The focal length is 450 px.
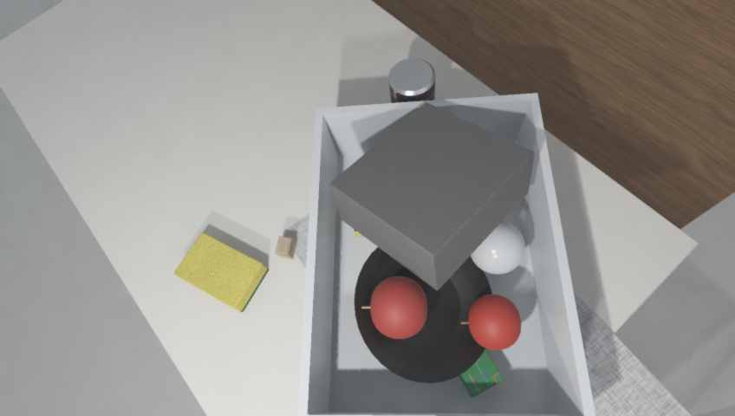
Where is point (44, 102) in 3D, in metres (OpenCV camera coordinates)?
(-0.618, -0.202, 0.860)

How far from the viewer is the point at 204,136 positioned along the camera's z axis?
2.570 ft

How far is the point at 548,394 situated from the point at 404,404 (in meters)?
0.179

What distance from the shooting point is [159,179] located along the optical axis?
0.759 meters

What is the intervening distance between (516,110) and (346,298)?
0.351 m

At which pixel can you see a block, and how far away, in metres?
(285,247), 0.650 metres

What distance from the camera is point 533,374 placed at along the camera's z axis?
568 millimetres

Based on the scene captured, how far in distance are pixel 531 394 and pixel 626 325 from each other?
0.886 metres

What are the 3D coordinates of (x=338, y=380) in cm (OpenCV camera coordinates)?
(-3.8, 22.8, 59.3)

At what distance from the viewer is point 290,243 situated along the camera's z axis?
0.653 meters

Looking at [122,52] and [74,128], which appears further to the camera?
[122,52]

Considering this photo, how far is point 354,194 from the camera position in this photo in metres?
0.508

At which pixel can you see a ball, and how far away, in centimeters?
(500, 250), 52.4 centimeters

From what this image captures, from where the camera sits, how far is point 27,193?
169.4 cm

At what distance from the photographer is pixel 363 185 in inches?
20.28

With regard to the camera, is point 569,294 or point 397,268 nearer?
point 569,294

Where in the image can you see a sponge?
(222,271)

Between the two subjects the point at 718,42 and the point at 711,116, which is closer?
the point at 718,42

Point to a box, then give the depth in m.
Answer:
(433, 191), 0.491 m

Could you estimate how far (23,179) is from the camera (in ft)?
5.650

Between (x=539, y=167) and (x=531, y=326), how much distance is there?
20.8cm
